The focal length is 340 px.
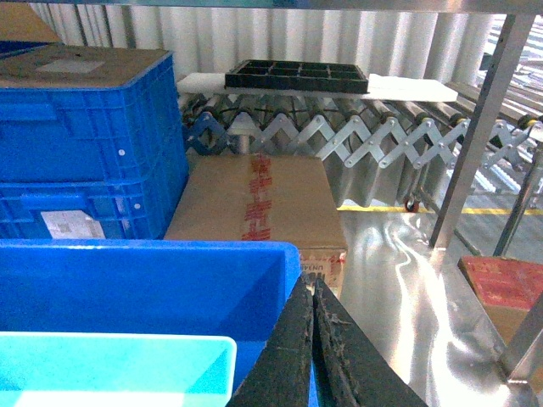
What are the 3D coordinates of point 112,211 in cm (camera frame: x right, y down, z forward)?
(-29.9, 0.1, 62.0)

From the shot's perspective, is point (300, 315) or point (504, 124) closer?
point (300, 315)

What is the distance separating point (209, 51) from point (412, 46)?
875 mm

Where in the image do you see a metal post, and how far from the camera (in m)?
(475,127), 0.777 m

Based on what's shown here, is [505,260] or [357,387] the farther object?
[505,260]

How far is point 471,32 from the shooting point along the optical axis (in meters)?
1.412

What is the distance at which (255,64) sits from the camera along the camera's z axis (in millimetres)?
1312

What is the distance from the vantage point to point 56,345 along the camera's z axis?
0.370 m

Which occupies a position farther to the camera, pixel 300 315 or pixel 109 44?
pixel 109 44

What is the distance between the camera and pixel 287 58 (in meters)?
1.491

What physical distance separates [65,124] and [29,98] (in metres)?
0.057

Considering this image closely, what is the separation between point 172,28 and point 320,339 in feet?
5.415

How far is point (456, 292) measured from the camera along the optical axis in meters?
0.822

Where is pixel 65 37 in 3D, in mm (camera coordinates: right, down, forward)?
(-872, -722, 1406)

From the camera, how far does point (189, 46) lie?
4.916 ft

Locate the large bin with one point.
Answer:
(144, 246)

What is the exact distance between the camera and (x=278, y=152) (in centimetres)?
105.7

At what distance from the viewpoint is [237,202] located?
812 millimetres

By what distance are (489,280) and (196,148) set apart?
0.940 meters
